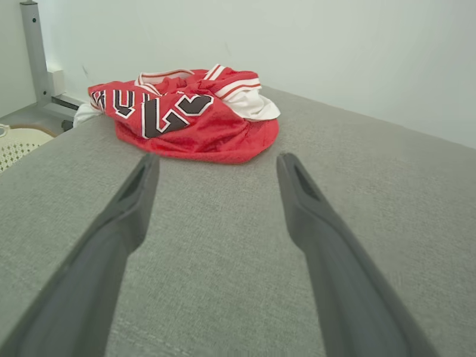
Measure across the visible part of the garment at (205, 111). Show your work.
True size ≈ 24.1 cm
Endpoints: (89, 98), (275, 120)
Size in pixels = √((275 − 89)² + (120 − 98)²) = 187 px
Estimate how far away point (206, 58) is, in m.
0.766
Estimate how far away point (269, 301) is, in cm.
21.5
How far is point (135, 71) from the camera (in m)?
0.857
